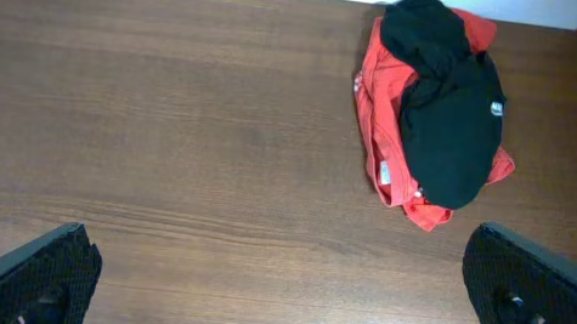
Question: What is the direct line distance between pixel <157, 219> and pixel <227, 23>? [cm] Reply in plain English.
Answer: Close to 33.1cm.

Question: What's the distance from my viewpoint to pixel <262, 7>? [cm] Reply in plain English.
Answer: Its depth is about 65.4cm.

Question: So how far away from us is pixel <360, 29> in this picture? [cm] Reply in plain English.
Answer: About 66.5cm.

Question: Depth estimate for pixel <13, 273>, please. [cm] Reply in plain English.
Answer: Close to 6.7cm.

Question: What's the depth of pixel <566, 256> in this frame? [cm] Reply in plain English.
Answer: About 60.0cm from the camera.

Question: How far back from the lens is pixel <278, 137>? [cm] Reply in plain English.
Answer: The camera is 59.6cm from pixel <278, 137>.

